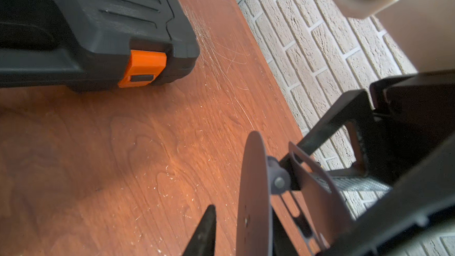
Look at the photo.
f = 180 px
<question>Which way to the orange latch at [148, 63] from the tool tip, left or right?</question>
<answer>Left.</answer>
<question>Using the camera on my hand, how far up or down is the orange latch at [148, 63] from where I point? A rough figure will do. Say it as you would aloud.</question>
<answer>Two inches up.</answer>
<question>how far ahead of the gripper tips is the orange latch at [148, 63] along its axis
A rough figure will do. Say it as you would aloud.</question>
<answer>Four inches.</answer>
